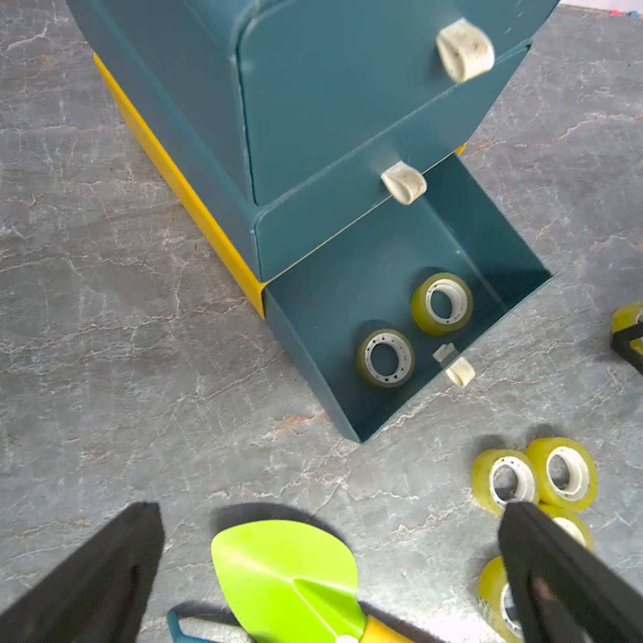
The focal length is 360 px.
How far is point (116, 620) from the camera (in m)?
0.08
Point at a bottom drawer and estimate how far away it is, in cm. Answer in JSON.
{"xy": [343, 293], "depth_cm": 30.2}
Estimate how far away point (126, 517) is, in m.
0.09
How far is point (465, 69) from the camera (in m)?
0.13
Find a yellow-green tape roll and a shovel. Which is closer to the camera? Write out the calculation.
Yellow-green tape roll: at (446, 284), depth ≈ 30.1 cm
Shovel: at (285, 568), depth ≈ 24.0 cm
Comparison: 24.0 < 30.1
Closer: shovel
